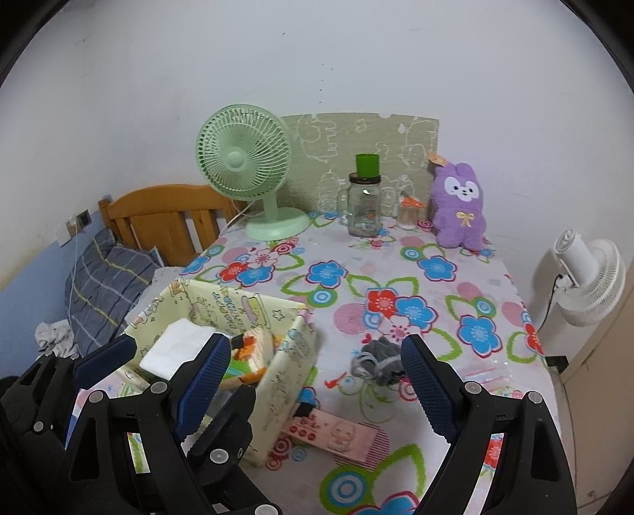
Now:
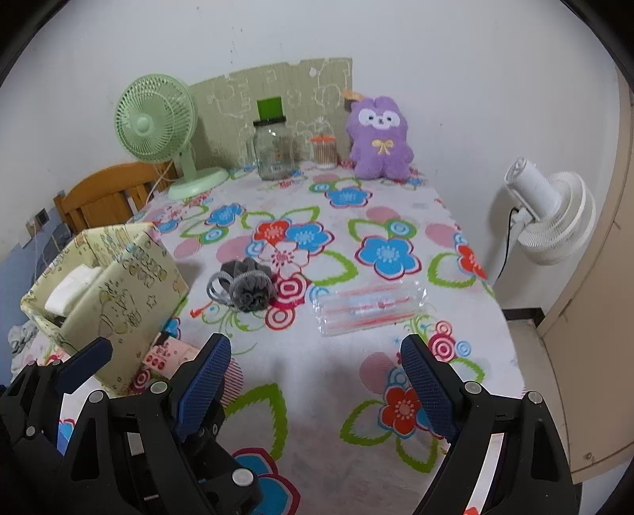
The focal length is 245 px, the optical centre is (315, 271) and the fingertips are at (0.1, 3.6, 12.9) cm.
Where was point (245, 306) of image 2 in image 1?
[384, 382]
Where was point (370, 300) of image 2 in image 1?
[477, 379]
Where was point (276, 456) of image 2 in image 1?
[419, 495]
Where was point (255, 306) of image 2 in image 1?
[392, 382]
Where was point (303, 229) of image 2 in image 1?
[410, 303]
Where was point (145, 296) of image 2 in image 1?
[296, 376]
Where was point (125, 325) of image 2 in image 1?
[282, 406]
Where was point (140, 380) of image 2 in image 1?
[280, 447]
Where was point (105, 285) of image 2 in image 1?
[276, 376]
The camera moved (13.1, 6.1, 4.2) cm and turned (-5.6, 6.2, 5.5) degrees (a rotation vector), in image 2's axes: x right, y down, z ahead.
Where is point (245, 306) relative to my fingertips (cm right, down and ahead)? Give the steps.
Match in image 1: (384, 382)
Lens distortion: too large to triangulate
Depth by eye ≈ 22.5 cm
Right of the camera ≈ -6.6 cm
Down from the camera ≈ 3.4 cm
Offset = (right, down, depth) − fingertips = (-6.6, 3.4, 22.5) − (0.1, 3.6, 12.9) = (-6.7, -0.2, 9.6) cm
Would the fingertips close on that exact spot? no
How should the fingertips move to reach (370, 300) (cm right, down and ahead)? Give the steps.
Match in image 1: (477, 379)
Lens distortion: too large to triangulate
Depth by eye ≈ 21.3 cm
Right of the camera ≈ 5.0 cm
Down from the camera ≈ 2.6 cm
Offset = (right, down, depth) − fingertips = (5.0, 2.6, 21.3) − (0.1, 3.6, 12.9) = (4.9, -1.0, 8.4) cm
Would the fingertips close on that exact spot? no
